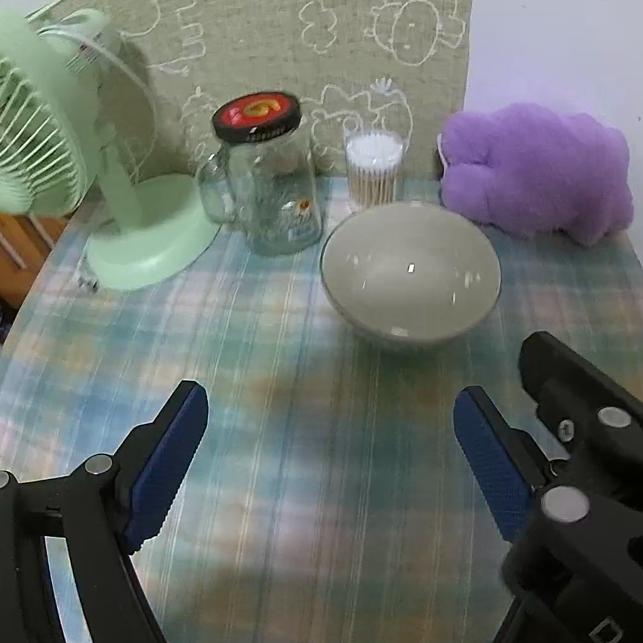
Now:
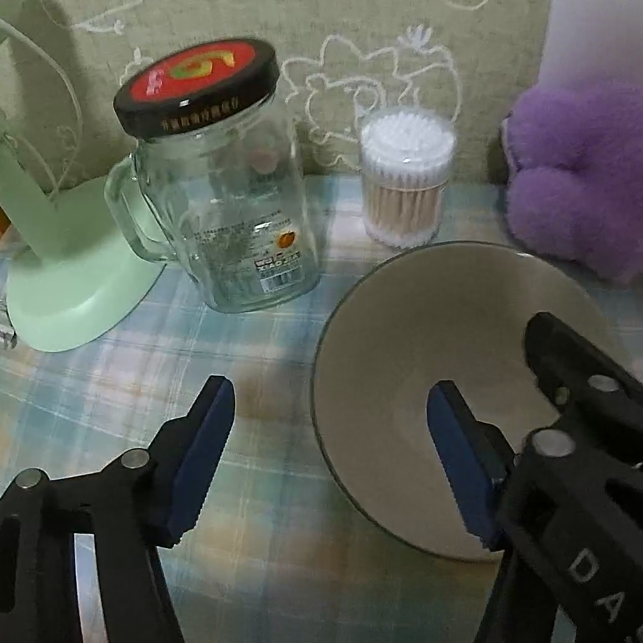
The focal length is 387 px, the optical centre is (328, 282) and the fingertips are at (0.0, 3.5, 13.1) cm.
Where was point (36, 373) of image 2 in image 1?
[118, 305]
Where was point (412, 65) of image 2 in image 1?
[379, 102]
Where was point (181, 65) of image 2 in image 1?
[249, 106]
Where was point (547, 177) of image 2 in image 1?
[467, 169]
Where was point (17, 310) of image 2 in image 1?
[101, 263]
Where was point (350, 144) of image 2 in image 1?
[340, 155]
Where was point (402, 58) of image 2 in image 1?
[373, 98]
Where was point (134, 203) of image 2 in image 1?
[213, 185]
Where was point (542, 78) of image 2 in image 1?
[465, 105]
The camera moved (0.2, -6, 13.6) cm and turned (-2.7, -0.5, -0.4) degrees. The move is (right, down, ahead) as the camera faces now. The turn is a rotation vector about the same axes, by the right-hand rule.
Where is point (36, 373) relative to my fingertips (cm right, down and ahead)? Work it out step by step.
Same point in image 1: (118, 305)
Lens distortion: too large to triangulate
Estimated depth: about 21.2 cm
Right of the camera: about -20.7 cm
Down from the camera: about 6.4 cm
Offset = (right, down, depth) - fingertips = (-20.7, 6.4, 21.2) - (0.0, 3.5, 13.1) = (-20.7, 2.9, 8.1) cm
Between the fingers? no
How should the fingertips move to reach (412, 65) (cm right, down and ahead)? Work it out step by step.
Same point in image 1: (379, 102)
Lens distortion: too large to triangulate
Estimated depth: about 22.0 cm
Right of the camera: about 5.5 cm
Down from the camera: about -14.3 cm
Offset = (right, down, depth) - fingertips = (5.5, -14.3, 22.0) - (0.0, 3.5, 13.1) = (5.5, -17.8, 8.9) cm
Between the fingers? no
